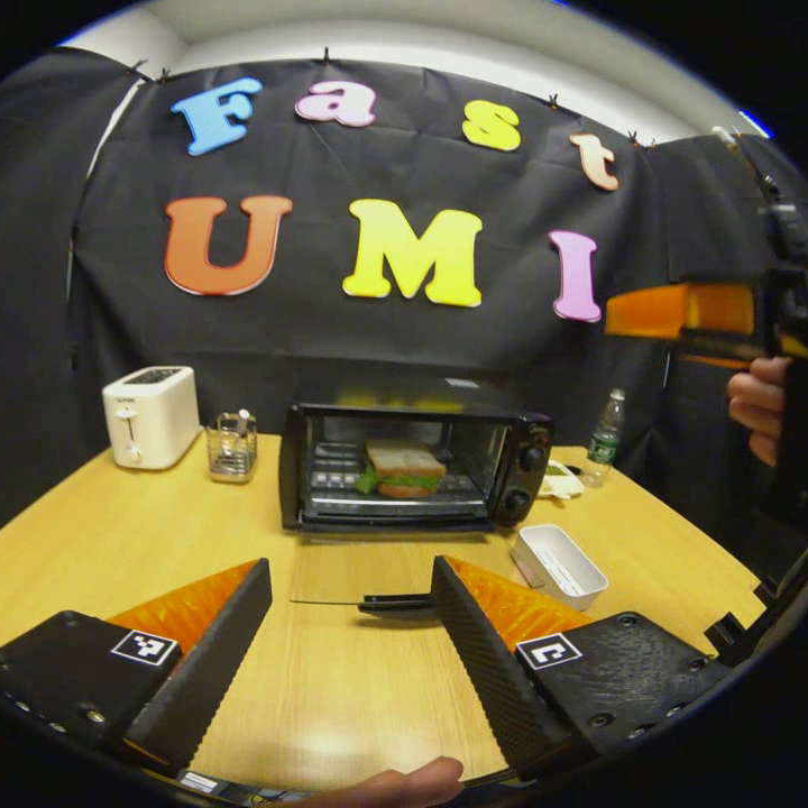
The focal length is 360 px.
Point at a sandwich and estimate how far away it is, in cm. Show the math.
Pixel: (402, 467)
Edge pixels: (365, 465), (444, 474)
Apparent size = √((444 - 365)² + (474 - 465)²) = 80 px
Real size ≈ 10.2 cm
Depth = focal length · real size / apparent size = 360 · 10.2 / 80 = 45.9 cm
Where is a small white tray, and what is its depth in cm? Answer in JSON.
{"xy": [576, 574], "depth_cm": 30.9}
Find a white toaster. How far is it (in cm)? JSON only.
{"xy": [153, 407], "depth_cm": 47.5}
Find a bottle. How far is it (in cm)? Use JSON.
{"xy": [612, 419], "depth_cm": 51.9}
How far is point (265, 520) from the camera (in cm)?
43.3
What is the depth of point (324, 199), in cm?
68.8
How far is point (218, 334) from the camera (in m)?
0.732
